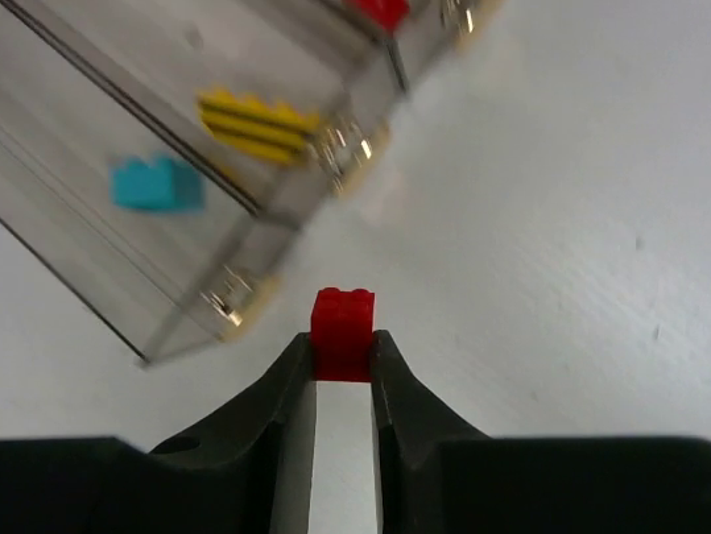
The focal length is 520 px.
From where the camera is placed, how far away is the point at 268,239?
0.225m

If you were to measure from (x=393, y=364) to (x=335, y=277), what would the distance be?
0.486ft

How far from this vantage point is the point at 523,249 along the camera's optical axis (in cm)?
24.2

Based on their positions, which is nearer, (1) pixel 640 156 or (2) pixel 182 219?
(1) pixel 640 156

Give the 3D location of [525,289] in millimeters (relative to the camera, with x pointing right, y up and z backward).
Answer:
(80, -11, -242)

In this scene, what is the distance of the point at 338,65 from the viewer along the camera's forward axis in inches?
10.19

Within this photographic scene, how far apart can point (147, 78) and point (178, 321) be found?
0.130m

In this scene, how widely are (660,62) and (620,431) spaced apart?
0.168 m

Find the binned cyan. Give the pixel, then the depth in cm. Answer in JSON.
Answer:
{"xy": [156, 183], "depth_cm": 24.2}

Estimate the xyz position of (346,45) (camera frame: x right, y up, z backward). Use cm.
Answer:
(-0.4, 10.9, -25.8)

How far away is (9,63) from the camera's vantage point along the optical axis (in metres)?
0.297

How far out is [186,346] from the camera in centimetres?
27.7

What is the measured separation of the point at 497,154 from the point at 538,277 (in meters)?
0.061

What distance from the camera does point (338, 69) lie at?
0.849 feet

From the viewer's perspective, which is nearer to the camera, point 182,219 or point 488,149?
point 488,149

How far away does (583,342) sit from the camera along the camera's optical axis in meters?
0.237

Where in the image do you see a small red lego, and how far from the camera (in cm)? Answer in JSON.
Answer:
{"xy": [342, 331], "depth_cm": 13.6}

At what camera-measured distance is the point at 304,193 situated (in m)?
0.224

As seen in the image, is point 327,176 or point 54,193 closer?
point 327,176
